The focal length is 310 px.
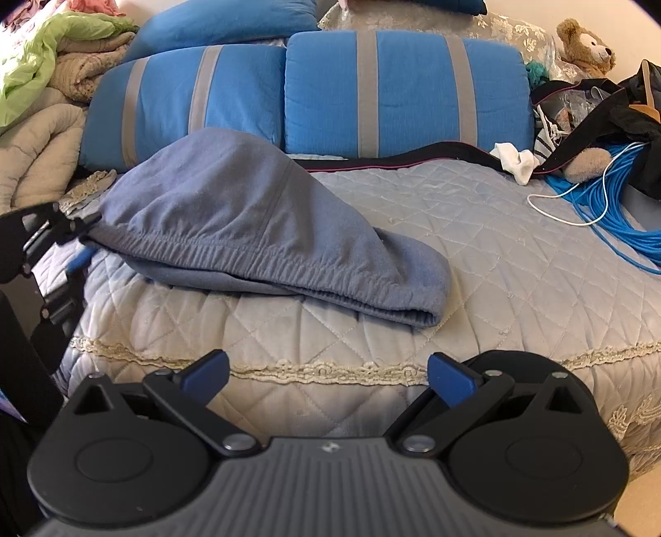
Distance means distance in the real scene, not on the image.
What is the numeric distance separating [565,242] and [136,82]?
96.0cm

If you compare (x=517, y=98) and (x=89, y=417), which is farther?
(x=517, y=98)

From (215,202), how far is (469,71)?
630mm

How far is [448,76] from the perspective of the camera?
0.52 meters

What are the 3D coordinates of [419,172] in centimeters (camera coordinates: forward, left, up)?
(52.3, -16.7, 19.9)

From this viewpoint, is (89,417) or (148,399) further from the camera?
(148,399)

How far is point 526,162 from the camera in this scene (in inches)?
18.59

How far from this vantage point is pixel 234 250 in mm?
235

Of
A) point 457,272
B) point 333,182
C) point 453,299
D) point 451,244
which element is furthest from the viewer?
point 333,182

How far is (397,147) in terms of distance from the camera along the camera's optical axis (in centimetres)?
59.4

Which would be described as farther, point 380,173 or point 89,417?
point 380,173

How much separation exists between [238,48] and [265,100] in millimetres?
183

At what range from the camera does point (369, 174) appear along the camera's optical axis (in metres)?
0.53

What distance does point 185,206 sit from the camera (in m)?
0.25

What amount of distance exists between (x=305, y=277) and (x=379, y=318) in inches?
2.44

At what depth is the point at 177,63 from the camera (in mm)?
559

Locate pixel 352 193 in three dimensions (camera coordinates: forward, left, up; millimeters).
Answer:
(451, -37, 132)

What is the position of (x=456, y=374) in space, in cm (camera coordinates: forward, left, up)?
(9.9, -4.6, -3.3)

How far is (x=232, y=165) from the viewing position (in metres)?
0.27

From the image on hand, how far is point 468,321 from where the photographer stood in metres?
0.22

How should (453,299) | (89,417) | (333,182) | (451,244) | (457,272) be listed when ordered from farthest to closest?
(333,182) > (451,244) > (457,272) > (453,299) > (89,417)

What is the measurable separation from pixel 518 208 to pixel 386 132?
0.33 metres

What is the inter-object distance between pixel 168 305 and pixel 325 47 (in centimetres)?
64.5
